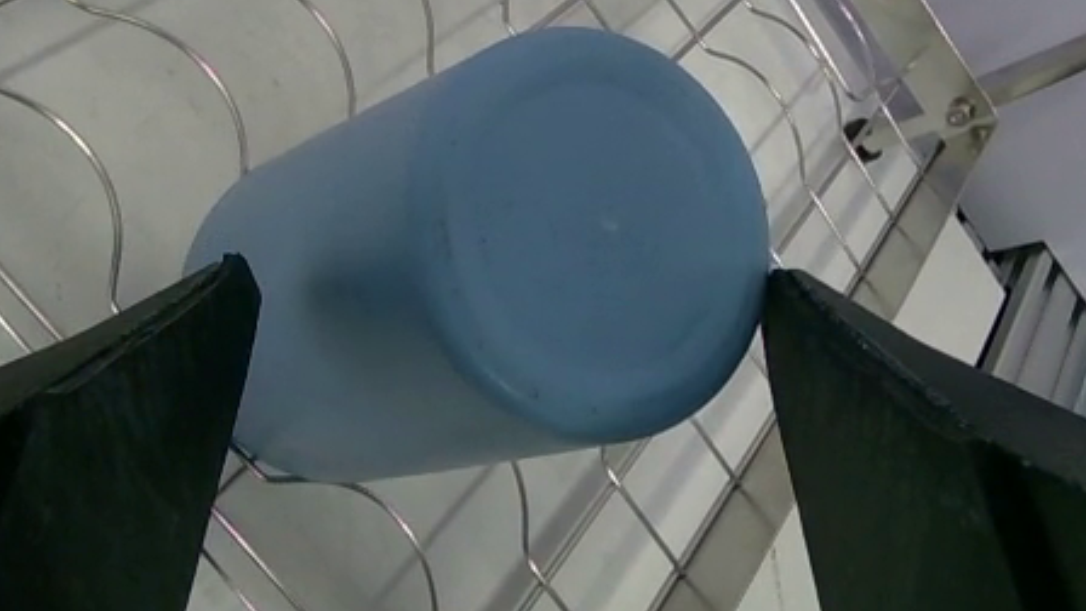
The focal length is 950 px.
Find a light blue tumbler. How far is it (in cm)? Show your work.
Position in the image: (500, 241)
Edges: (433, 77), (536, 456)
Apparent span = √((536 − 433)² + (456 − 77)²) = 393 px
True span ≈ 5.4 cm
Depth = focal length × true span ÷ apparent span = 950 × 5.4 ÷ 393 = 13.1 cm
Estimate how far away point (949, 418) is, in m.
0.09
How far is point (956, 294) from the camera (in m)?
0.52
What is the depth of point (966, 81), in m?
0.44
